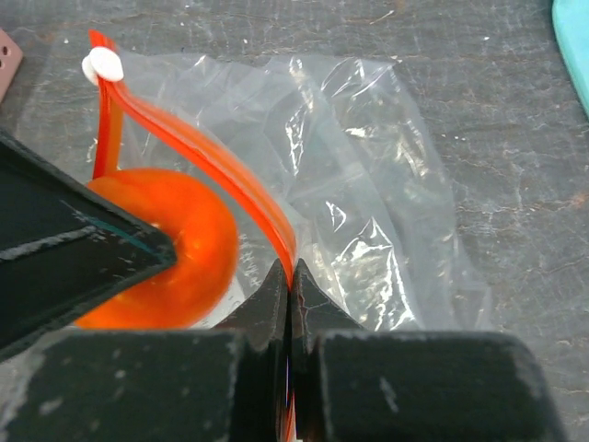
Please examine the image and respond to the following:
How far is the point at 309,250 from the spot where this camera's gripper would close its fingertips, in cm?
18.0

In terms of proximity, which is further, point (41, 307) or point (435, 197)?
point (435, 197)

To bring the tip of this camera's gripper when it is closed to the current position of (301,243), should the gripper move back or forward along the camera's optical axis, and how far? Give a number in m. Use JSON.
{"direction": "forward", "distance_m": 0.179}

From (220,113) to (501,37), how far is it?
32.5 cm

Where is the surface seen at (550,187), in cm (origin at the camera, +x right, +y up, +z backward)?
(25.8, 3.5, -35.8)

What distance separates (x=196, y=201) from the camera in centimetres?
16.4

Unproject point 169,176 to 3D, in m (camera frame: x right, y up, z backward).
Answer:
(-0.058, 0.021, -0.168)

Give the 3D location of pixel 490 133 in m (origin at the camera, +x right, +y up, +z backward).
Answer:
(0.204, 0.092, -0.370)

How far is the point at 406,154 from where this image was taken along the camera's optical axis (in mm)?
360

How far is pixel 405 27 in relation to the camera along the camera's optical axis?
398 mm

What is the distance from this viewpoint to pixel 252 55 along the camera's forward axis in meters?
0.382

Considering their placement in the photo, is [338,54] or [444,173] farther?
[338,54]

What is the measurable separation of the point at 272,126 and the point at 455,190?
7.54 inches

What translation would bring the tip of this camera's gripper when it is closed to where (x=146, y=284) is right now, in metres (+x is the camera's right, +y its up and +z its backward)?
(-0.058, -0.008, 0.005)

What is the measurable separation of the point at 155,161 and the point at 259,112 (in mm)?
112

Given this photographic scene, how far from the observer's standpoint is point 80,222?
114 mm

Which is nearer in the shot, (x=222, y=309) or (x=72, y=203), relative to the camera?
(x=72, y=203)

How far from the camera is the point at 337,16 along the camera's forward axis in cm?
39.8

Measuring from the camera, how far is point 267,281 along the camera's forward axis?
0.381ft

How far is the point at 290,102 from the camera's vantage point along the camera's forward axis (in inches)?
14.47

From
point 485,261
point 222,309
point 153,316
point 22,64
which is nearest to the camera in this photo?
point 153,316

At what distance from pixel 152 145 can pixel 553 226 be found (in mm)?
397

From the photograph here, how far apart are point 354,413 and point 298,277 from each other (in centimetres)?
8.9

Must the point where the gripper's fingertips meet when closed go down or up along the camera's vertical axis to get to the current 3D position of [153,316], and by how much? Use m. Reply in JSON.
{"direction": "down", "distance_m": 0.022}

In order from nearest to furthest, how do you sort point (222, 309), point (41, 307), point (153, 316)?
point (41, 307), point (153, 316), point (222, 309)

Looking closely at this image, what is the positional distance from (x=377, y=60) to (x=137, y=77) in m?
0.252

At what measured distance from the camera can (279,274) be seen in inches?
4.82
